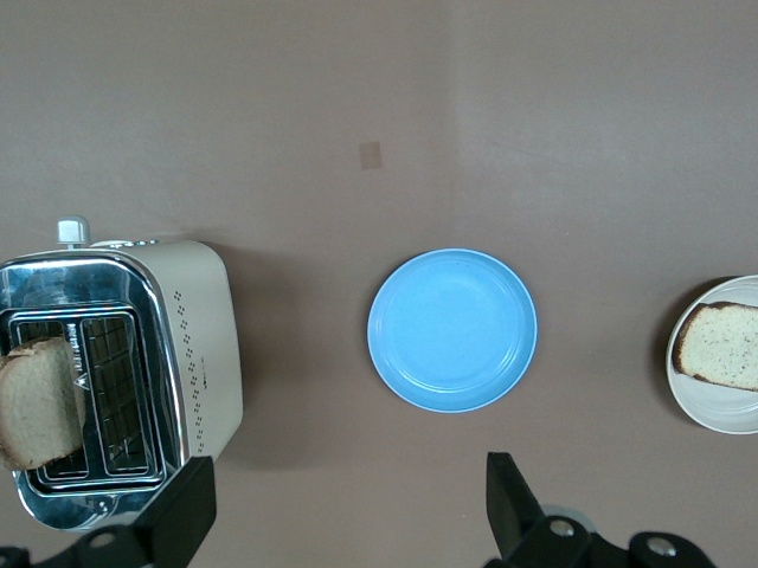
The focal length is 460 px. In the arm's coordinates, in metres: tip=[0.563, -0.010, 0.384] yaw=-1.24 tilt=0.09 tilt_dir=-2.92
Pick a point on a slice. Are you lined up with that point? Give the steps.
Slice: pixel (40, 431)
Going straight down, the gripper lands at: (377, 283)
Error right in the picture ≈ -0.272 m
Error up in the picture ≈ -0.085 m
Picture right, in the arm's axes = (cos(yaw), sin(yaw)) = (cos(-1.24), sin(-1.24)) = (0.325, -0.946)
Picture up, in the arm's axes = (-sin(yaw), cos(yaw)) = (0.946, 0.325)
Move = error right · picture right + error up · picture up = -0.272 · (0.325, -0.946) + (-0.085) · (0.946, 0.325) = (-0.169, 0.230) m
Goal = tip + move = (0.563, -0.010) + (-0.169, 0.230) = (0.394, 0.220) m
Distance to move = √((-0.169)² + 0.230²) = 0.285 m
Lined up (within 0.02 m)? 0.285 ≥ 0.02, so no
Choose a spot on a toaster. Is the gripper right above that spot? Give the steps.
Toaster: pixel (143, 312)
Going straight down, the gripper lands at: (377, 283)
Error right in the picture ≈ -0.187 m
Error up in the picture ≈ 0.008 m (measured in the arm's xy plane; from this camera angle, the point appears below the landing spot)
Picture right, in the arm's axes = (cos(yaw), sin(yaw)) = (cos(-1.24), sin(-1.24)) = (0.325, -0.946)
Picture up, in the arm's axes = (-sin(yaw), cos(yaw)) = (0.946, 0.325)
Move = error right · picture right + error up · picture up = -0.187 · (0.325, -0.946) + 0.008 · (0.946, 0.325) = (-0.053, 0.180) m
Goal = tip + move = (0.563, -0.010) + (-0.053, 0.180) = (0.510, 0.170) m
Distance to move = √((-0.053)² + 0.180²) = 0.188 m
Lined up (within 0.02 m)? 0.188 ≥ 0.02, so no
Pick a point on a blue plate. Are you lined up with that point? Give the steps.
Blue plate: pixel (454, 316)
Going straight down, the gripper lands at: (377, 283)
Error right in the picture ≈ 0.091 m
Error up in the picture ≈ -0.041 m
Picture right, in the arm's axes = (cos(yaw), sin(yaw)) = (cos(-1.24), sin(-1.24)) = (0.325, -0.946)
Picture up, in the arm's axes = (-sin(yaw), cos(yaw)) = (0.946, 0.325)
Move = error right · picture right + error up · picture up = 0.091 · (0.325, -0.946) + (-0.041) · (0.946, 0.325) = (-0.009, -0.099) m
Goal = tip + move = (0.563, -0.010) + (-0.009, -0.099) = (0.554, -0.109) m
Distance to move = √((-0.009)² + (-0.099)²) = 0.099 m
Lined up (within 0.02 m)? 0.099 ≥ 0.02, so no
